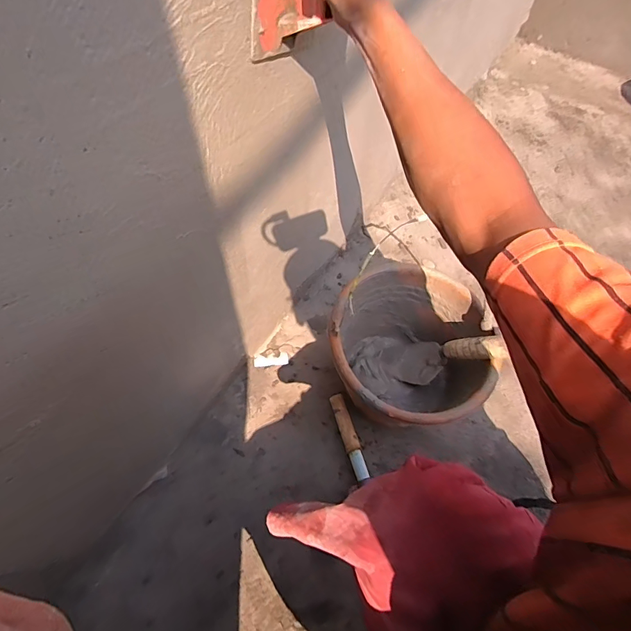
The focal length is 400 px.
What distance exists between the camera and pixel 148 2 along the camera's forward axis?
29.4cm

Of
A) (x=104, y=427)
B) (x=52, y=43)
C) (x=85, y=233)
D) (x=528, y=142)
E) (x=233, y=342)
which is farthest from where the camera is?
(x=528, y=142)

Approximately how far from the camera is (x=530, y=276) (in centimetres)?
25.5

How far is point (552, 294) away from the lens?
0.788 feet

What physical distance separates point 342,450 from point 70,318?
50.1 centimetres

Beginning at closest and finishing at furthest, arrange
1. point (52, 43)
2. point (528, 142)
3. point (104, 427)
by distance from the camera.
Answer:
point (52, 43)
point (104, 427)
point (528, 142)

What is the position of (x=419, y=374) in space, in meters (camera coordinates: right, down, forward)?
(0.185, 0.104, 0.716)

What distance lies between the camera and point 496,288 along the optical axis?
0.279 m

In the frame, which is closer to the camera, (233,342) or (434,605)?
(434,605)

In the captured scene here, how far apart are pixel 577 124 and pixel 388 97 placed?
1238 millimetres

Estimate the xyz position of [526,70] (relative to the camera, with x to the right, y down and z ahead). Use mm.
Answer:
(735, -853, 1404)

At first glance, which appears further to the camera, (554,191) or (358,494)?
(554,191)

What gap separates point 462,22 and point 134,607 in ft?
4.137

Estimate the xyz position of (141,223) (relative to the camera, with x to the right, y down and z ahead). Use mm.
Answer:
(-169, -89, 391)

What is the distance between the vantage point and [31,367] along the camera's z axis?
36.5cm

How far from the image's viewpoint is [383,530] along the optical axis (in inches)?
11.88

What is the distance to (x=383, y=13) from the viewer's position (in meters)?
0.329

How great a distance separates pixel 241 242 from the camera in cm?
56.7

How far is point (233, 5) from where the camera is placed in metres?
0.361

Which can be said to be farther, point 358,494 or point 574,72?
point 574,72

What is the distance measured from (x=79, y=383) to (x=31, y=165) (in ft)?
0.790

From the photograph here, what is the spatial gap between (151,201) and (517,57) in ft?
5.264

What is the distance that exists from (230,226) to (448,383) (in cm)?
47.8
